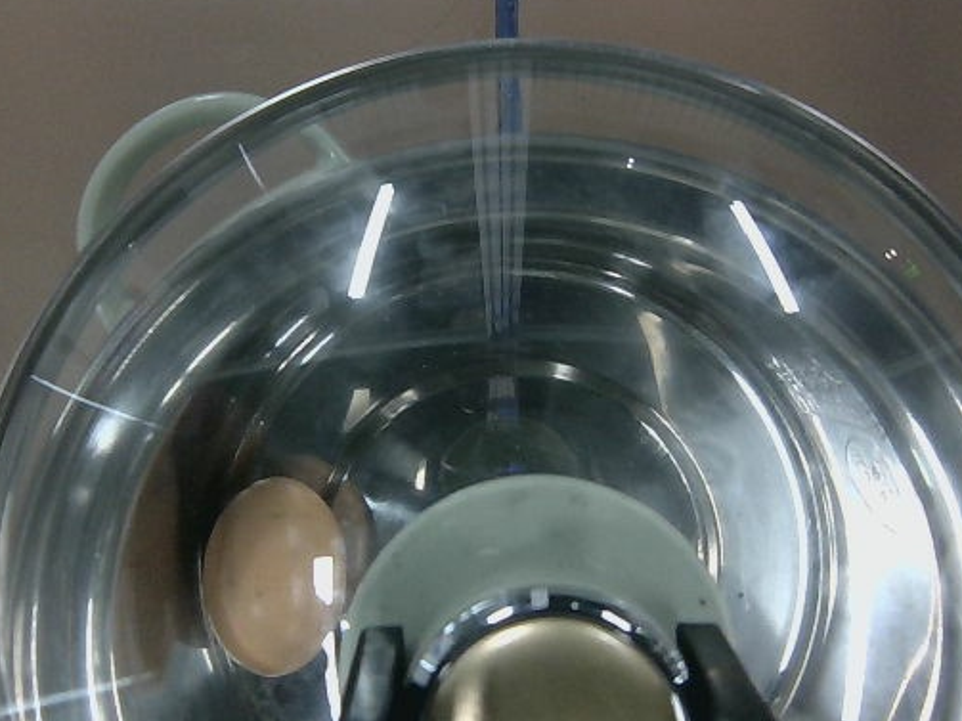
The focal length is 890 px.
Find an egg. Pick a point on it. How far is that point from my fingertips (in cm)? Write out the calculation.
Where the fingertips would meet: pixel (537, 674), depth: about 16.0 cm
Egg: pixel (274, 549), depth: about 26.0 cm
Ahead = object depth - fingertip depth = 26.0 - 16.0 = 10.0 cm
Right of the fingertips: about -7.0 cm
Down from the fingertips: about 0.0 cm
Total distance = sqrt(ahead^2 + right^2 + down^2) = sqrt(10.0^2 + (-7.0)^2 + 0.0^2) = 12.2 cm
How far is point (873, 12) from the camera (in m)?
0.324
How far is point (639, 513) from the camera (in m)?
0.164
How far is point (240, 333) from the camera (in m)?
0.228
